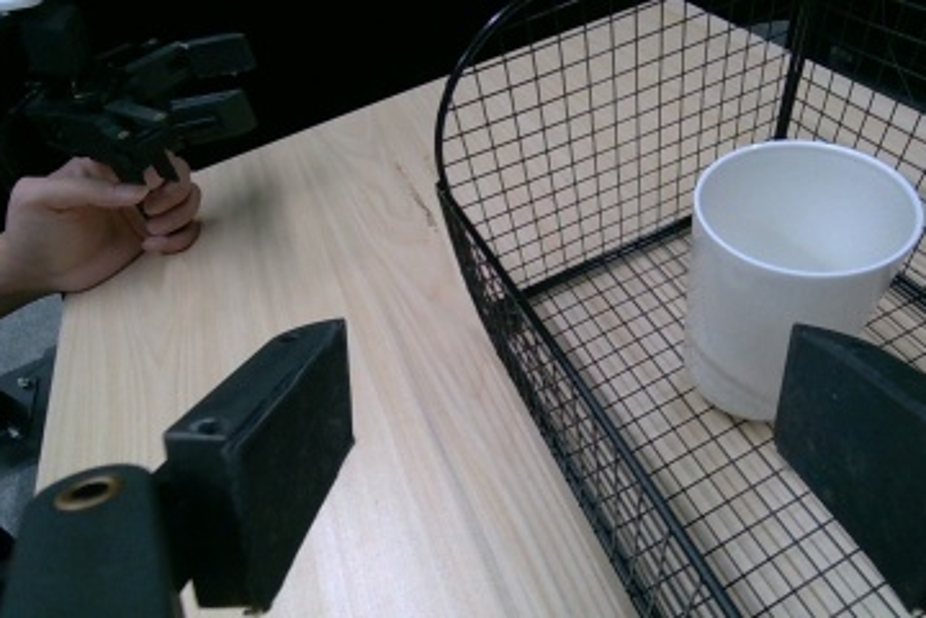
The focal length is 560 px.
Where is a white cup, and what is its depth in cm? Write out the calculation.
Pixel: (806, 225)
Endpoints: (697, 388), (846, 148)
Apparent span = √((846 − 697)² + (388 − 148)²) = 282 px
True span ≈ 11.4 cm
Distance = focal length × true span ÷ apparent span = 560 × 11.4 ÷ 282 = 22.6 cm
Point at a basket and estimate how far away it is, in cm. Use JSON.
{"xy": [574, 305], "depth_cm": 32.3}
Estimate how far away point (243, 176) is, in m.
0.476
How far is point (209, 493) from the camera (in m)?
0.061
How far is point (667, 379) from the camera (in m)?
0.277
